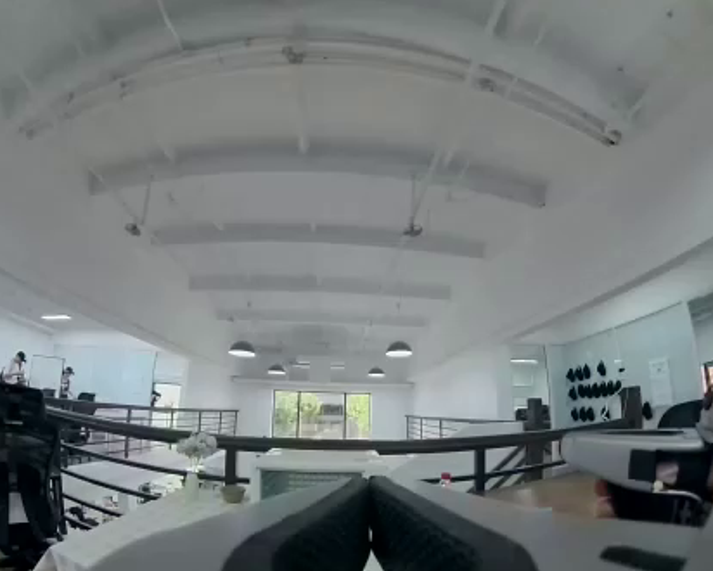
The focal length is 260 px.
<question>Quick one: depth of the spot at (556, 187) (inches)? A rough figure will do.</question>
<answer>Close to 103 in.</answer>
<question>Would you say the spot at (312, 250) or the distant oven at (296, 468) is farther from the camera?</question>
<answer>The spot at (312, 250).</answer>
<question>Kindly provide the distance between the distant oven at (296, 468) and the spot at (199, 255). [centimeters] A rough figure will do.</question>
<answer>Close to 469 cm.</answer>
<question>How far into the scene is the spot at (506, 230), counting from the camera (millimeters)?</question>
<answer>About 3611 mm from the camera.</answer>
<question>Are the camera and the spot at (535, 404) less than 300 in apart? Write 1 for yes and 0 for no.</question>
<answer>1</answer>
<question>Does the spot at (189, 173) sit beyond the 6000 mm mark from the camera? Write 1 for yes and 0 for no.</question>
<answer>0</answer>
